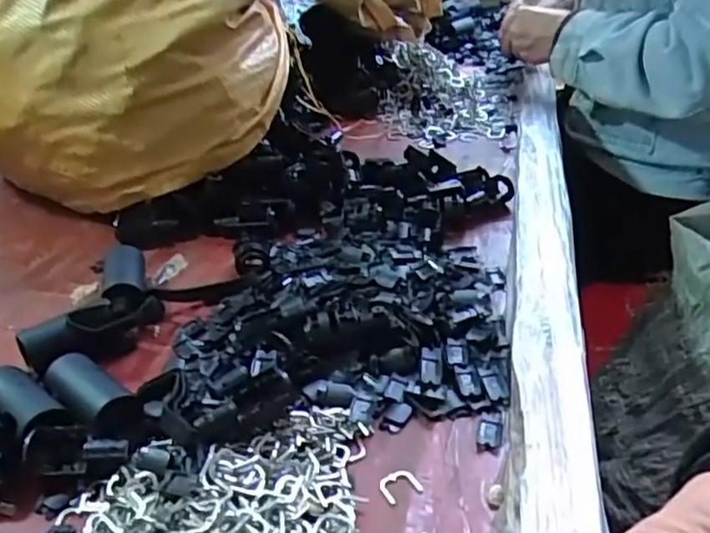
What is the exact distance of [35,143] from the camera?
579mm

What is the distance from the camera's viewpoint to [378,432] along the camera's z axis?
37.4 centimetres

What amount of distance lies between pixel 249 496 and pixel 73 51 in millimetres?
394

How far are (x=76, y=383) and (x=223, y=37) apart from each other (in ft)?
1.080

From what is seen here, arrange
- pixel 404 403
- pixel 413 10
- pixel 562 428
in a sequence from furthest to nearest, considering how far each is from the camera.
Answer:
pixel 413 10 > pixel 404 403 > pixel 562 428

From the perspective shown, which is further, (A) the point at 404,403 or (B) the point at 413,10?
(B) the point at 413,10

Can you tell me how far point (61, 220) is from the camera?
24.77 inches

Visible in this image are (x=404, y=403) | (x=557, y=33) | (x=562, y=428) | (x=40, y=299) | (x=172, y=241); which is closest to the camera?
(x=562, y=428)

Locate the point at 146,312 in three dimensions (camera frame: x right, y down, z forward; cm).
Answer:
(-14.7, 3.3, 46.8)

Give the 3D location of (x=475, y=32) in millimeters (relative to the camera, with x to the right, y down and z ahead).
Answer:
(204, -396, 1125)

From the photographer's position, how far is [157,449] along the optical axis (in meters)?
0.352

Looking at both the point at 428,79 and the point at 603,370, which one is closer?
the point at 603,370

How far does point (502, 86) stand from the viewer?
3.028ft

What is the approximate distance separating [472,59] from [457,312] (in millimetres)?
709

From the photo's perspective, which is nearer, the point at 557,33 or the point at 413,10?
the point at 557,33

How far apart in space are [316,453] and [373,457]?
1.26 inches

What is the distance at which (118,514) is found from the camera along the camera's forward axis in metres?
0.322

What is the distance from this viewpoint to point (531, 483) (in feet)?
1.050

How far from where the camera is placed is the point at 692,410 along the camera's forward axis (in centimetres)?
51.1

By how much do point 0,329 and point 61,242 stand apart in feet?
0.407

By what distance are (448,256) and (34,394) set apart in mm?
309

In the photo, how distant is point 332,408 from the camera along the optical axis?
0.378 metres

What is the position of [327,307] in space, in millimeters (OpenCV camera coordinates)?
(-18, 27, 436)
